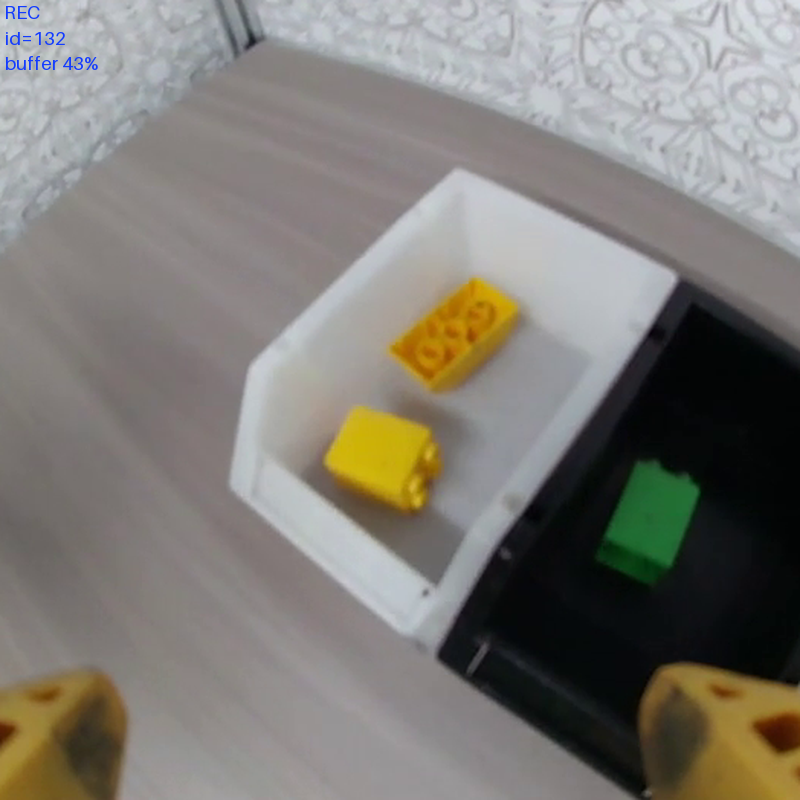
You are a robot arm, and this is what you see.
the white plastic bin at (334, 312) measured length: 19 cm.
